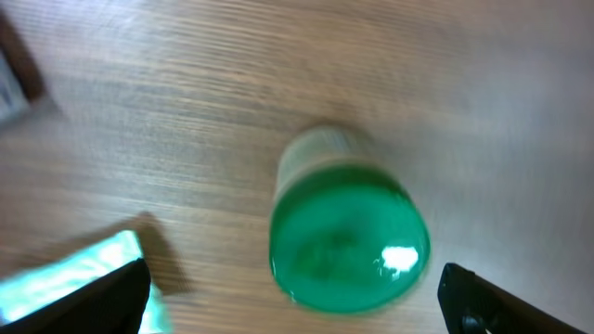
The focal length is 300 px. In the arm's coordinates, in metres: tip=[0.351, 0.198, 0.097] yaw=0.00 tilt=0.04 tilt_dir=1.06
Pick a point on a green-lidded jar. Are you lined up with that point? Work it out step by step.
Green-lidded jar: at (351, 249)
Spot straight below the gripper: (293, 237)
Offset right in the picture ≈ 0.022 m
Offset up in the picture ≈ -0.003 m
Picture right, in the arm's axes = (cos(yaw), sin(yaw)) = (cos(0.00), sin(0.00)) = (1.000, 0.000)
Picture up, in the arm's axes = (-sin(yaw), cos(yaw)) = (0.000, 1.000)
Move = offset right · picture right + offset up · picture up = 0.022 · (1.000, 0.000) + (-0.003) · (0.000, 1.000) = (0.022, -0.003) m
Goal = tip + move = (0.351, 0.198) + (0.022, -0.003) = (0.373, 0.195) m
Length of the move = √(0.022² + (-0.003)²) = 0.022 m
Lined up (within 0.02 m)? 0.022 ≥ 0.02, so no
